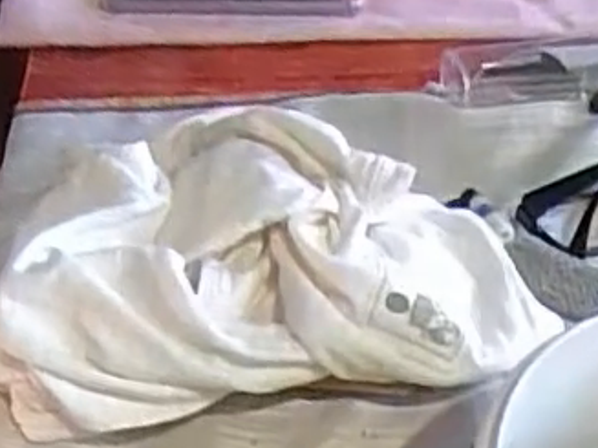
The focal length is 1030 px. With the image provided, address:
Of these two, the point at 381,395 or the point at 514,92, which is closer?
the point at 381,395

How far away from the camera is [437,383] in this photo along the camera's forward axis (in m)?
0.391

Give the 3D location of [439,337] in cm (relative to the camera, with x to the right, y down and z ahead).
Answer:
(5.3, 4.3, 38.7)

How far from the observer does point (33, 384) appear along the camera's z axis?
0.376 m

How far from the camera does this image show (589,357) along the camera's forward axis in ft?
1.130

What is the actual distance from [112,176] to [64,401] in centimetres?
10.2

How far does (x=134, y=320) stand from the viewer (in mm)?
374

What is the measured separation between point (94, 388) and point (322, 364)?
8.4cm

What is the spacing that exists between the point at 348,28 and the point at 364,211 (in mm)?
298

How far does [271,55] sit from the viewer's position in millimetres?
677

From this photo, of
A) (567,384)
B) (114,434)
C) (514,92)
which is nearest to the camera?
(567,384)

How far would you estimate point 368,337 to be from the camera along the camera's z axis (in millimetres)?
384

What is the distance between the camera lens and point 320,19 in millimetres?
709

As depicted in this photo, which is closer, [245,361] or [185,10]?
[245,361]

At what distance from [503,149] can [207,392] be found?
236mm

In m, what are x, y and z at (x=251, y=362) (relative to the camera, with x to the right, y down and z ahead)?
(-0.017, 0.051, 0.378)

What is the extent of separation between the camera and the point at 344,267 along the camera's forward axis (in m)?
0.388

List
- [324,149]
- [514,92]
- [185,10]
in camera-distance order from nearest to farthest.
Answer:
[324,149], [514,92], [185,10]

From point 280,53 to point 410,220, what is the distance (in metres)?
0.258

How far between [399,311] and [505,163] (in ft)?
0.582

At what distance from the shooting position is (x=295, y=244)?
1.323ft

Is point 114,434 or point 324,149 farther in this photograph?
point 324,149

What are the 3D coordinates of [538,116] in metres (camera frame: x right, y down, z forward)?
(0.129, -0.058, 0.555)
